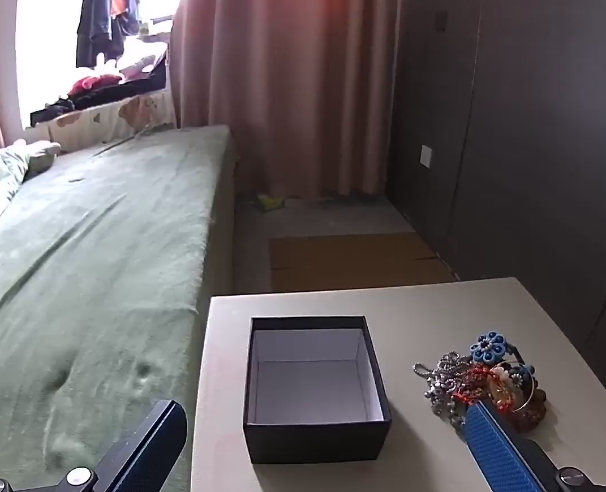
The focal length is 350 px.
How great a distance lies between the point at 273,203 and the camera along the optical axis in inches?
70.14

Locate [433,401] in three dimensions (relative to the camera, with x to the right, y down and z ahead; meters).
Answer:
(0.122, 0.142, 0.284)

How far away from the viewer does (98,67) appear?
1.861 metres

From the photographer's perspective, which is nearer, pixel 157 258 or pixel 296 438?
pixel 296 438

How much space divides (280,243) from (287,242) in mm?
31

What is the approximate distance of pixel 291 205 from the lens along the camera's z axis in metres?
1.826

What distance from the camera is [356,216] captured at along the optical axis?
5.549 feet

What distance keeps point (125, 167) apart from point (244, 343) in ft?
3.119

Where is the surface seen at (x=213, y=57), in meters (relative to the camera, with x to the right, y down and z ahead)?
(-0.419, -0.886, 1.415)

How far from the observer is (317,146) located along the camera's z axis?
163.8 centimetres

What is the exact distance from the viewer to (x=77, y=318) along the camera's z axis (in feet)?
1.279

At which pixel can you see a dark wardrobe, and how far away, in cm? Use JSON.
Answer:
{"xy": [575, 135], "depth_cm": 61.5}

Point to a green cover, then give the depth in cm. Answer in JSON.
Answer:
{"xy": [56, 305], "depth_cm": 41.3}

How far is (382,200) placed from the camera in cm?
189.3

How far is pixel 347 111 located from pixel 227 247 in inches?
40.06

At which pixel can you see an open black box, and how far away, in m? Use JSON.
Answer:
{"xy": [315, 391], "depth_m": 0.300}

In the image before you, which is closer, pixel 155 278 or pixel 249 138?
pixel 155 278

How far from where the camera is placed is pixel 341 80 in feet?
5.006

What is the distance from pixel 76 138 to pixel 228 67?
2.940ft

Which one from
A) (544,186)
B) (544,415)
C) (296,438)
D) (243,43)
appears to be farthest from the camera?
(243,43)
